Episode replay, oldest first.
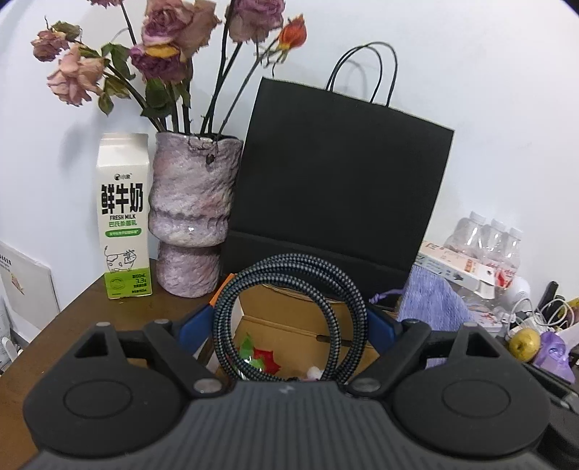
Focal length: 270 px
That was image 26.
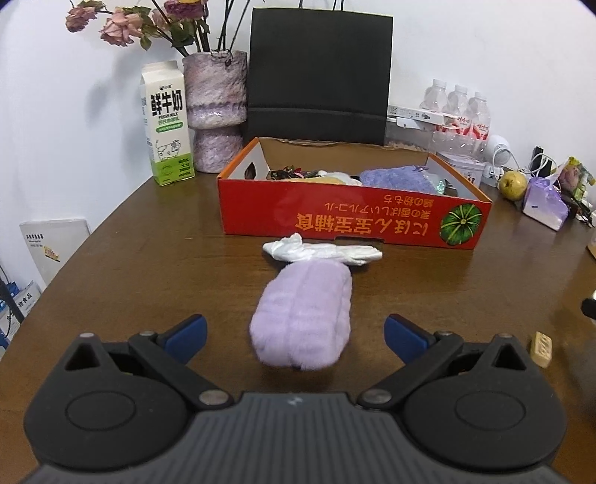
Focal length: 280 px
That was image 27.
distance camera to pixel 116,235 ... 32 cm
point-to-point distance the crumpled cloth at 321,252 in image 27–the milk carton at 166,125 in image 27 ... 38 cm
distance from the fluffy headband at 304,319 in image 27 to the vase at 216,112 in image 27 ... 42 cm
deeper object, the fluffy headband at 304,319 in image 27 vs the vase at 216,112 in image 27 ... the vase
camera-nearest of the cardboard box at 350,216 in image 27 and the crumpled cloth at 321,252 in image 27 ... the crumpled cloth
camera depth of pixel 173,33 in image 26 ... 18 cm
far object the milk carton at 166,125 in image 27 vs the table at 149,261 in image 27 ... the milk carton
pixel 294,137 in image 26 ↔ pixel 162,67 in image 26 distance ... 17 cm
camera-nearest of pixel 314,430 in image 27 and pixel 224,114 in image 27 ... pixel 314,430 in image 27
